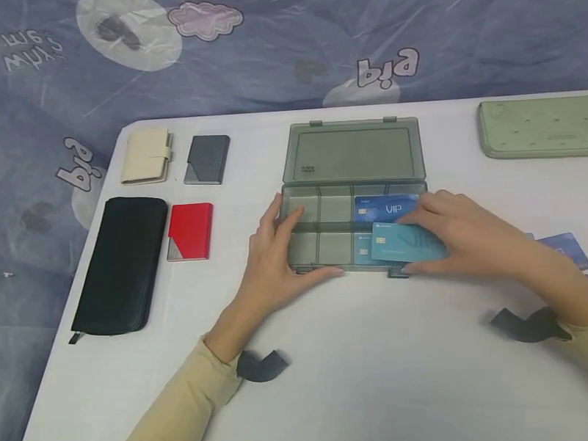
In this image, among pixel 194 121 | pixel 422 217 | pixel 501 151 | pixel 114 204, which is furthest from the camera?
pixel 194 121

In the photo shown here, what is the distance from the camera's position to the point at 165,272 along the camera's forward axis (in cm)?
51.2

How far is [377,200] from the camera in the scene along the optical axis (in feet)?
1.624

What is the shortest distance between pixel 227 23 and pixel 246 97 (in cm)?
14.0

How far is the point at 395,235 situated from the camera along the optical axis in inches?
16.21

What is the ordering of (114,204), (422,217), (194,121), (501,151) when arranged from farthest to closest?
1. (194,121)
2. (114,204)
3. (501,151)
4. (422,217)

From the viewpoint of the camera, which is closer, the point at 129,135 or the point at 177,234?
the point at 177,234

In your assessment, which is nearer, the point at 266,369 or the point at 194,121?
the point at 266,369

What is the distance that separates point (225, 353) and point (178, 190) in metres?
0.299

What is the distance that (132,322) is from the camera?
0.476 m

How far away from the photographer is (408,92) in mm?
599

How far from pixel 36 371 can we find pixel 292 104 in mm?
593

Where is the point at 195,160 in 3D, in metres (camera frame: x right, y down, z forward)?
(-0.161, -0.110, 0.577)

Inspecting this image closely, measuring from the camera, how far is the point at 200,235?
20.46 inches

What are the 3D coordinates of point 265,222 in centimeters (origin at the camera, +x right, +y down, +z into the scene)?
(-3.8, 0.2, 45.8)

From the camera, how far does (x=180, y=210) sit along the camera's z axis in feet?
1.764

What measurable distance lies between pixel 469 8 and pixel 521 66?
0.167 meters

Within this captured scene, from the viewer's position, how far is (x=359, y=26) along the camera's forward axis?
0.465 meters

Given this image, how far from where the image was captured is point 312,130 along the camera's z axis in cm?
55.9

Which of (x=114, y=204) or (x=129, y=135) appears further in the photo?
(x=129, y=135)

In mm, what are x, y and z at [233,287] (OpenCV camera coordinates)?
(-87, 107, 500)

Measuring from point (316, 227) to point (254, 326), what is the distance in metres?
0.172

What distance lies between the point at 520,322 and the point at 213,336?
34.1 cm
